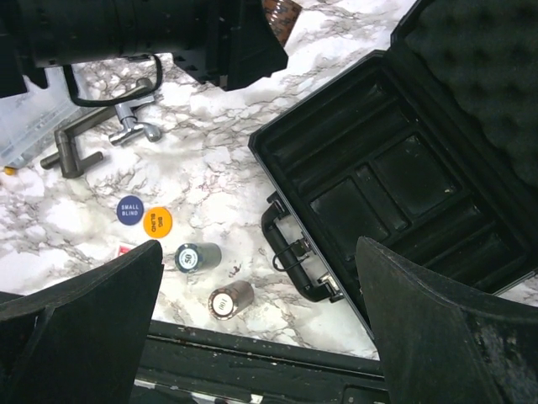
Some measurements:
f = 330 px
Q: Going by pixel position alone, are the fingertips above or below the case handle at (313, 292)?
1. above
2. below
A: 1
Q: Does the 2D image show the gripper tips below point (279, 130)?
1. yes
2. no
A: 1
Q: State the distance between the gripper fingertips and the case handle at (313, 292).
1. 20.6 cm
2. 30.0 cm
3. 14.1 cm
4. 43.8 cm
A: 2
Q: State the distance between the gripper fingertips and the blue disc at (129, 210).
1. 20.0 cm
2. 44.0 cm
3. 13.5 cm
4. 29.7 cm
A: 2
